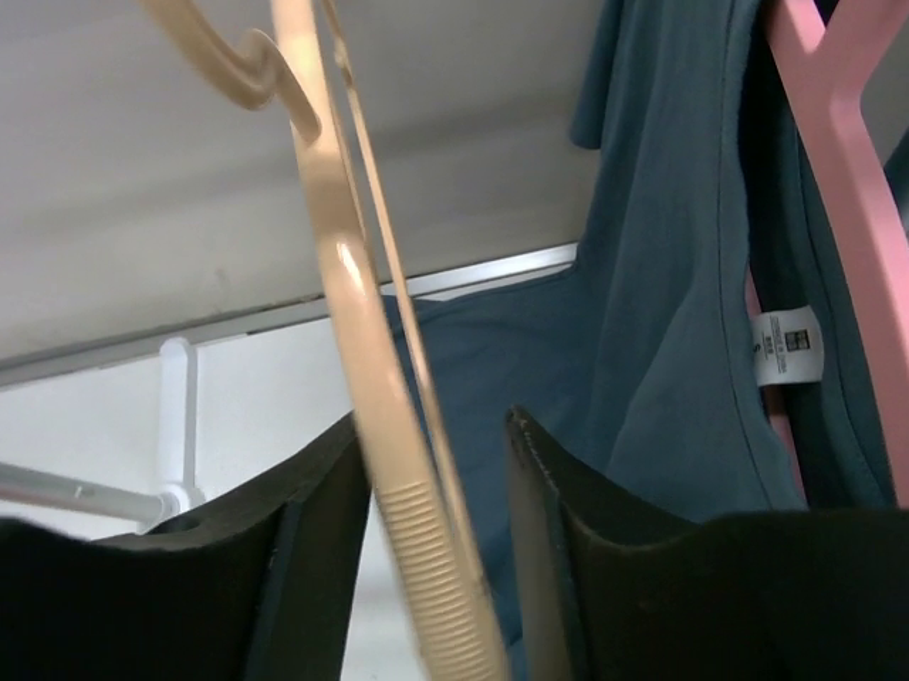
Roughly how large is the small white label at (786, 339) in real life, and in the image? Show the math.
True size ~ 2.4 cm
Edge pixels: (785, 311), (790, 383)
Apparent size = sqrt((790 - 785)**2 + (383 - 311)**2) = 72 px
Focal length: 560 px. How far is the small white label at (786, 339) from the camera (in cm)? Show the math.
Depth = focal length * true size / apparent size = 560 * 2.4 / 72 = 18.7 cm
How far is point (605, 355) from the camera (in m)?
0.454
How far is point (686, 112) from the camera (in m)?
0.245
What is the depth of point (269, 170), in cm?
46.9
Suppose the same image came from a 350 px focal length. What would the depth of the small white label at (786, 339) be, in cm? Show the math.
Depth = focal length * true size / apparent size = 350 * 2.4 / 72 = 11.7 cm
